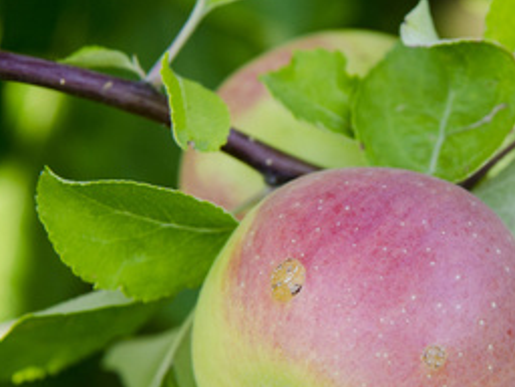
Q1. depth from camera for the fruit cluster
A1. approximately 29.4 centimeters

